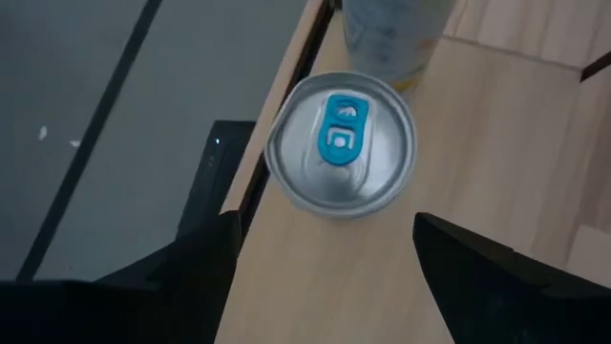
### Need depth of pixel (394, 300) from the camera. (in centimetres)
about 21.5 centimetres

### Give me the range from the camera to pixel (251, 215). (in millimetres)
about 249 millimetres

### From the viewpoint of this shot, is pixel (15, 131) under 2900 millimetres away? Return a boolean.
true

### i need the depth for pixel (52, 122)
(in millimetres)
about 1207 millimetres

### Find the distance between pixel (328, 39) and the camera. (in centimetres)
about 24.9 centimetres

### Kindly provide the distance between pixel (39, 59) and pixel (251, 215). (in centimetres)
about 154.5 centimetres

